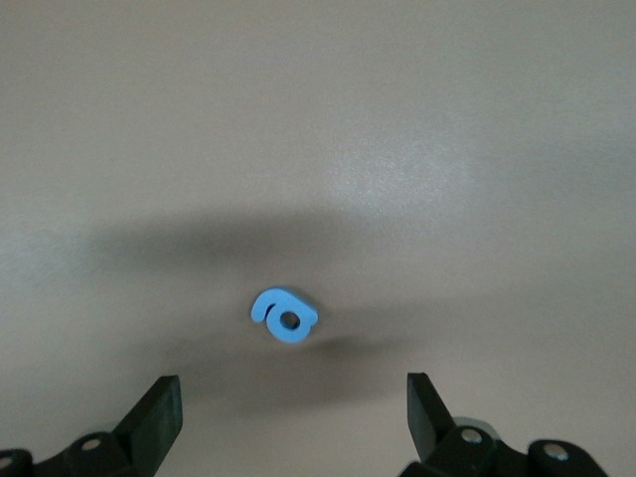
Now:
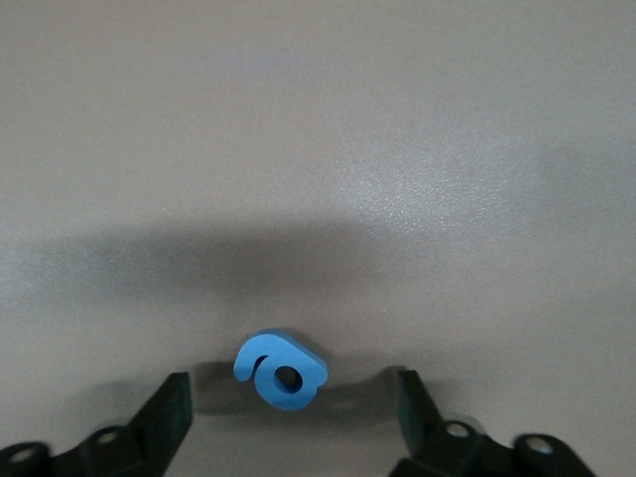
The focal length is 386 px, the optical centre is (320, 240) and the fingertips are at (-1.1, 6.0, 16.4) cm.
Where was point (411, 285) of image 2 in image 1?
[379, 255]
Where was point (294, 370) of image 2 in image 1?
[295, 315]
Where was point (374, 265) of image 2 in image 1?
[351, 241]
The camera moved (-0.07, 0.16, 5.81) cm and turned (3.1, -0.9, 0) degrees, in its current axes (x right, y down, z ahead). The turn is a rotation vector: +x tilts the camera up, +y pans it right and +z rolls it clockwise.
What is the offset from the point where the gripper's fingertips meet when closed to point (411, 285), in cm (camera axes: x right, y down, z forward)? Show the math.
Same point in image 1: (379, 255)
Lens distortion: small
With the camera's turn undone = (379, 255) rotated by (-3.1, 0.9, 0) degrees = (385, 276)
Parallax in x = 385 - 411 = -26 px
Pixels from centre = 385 - 320 = 65 px
Depth = (focal length · move right - pixels from centre · move ahead) / parallax = (386 · (-0.07) - 65 · 5.81) / (-26) = (-27.02 - 377.65) / (-26) = -404.67 / (-26) = 15.6 cm
Right of the camera = (x - centre x) · depth / focal length = (411 - 320) · 15.6 / 386 = 3.7 cm
Down from the camera = (y - centre y) · depth / focal length = (285 - 240) · 15.6 / 386 = 1.8 cm
From the fingertips = (right, down, depth) - fingertips = (3.7, 1.8, 15.6) - (-1.1, 6.0, 16.4) = (4.8, -4.2, -0.8) cm
Would the fingertips close on that exact spot? no
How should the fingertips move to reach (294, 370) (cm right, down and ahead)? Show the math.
Same point in image 1: (295, 315)
Lens distortion: small
With the camera's turn undone = (295, 315) rotated by (-3.1, 0.9, 0) degrees = (301, 337)
Parallax in y = 337 - 370 = -33 px
Pixels from centre = 337 - 240 = 97 px
Depth = (focal length · move down - pixels from centre · move ahead) / parallax = (386 · 0.16 - 97 · 5.81) / (-33) = (61.76 - 563.57) / (-33) = -501.81 / (-33) = 15.2 cm
Right of the camera = (x - centre x) · depth / focal length = (294 - 320) · 15.2 / 386 = -1.0 cm
Down from the camera = (y - centre y) · depth / focal length = (370 - 240) · 15.2 / 386 = 5.1 cm
From the fingertips = (right, down, depth) - fingertips = (-1.0, 5.1, 15.2) - (-1.1, 6.0, 16.4) = (0.1, -0.9, -1.2) cm
Would the fingertips close on that exact spot? yes
